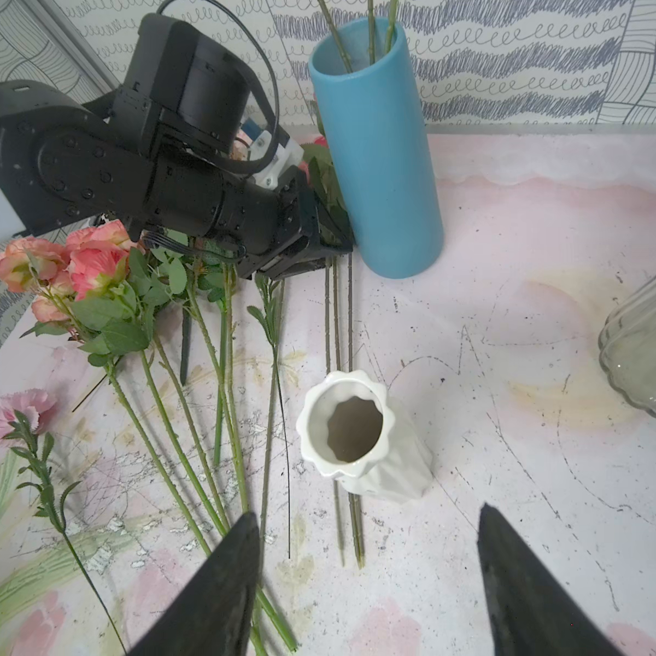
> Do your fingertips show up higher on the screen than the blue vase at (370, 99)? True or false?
False.
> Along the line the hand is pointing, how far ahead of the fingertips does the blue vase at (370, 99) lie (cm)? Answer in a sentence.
The fingertips would come level with the blue vase at (370, 99) after a forward move of 22.9 centimeters.
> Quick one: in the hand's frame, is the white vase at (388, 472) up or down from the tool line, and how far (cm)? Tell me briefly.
Move 6.7 centimeters down.
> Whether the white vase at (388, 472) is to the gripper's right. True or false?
True
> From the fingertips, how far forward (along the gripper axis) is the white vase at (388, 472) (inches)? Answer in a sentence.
The gripper's remaining advance to be level with the white vase at (388, 472) is 3.1 inches.
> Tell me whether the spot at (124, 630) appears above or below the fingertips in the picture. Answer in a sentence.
In the picture, the spot at (124, 630) is below the fingertips.
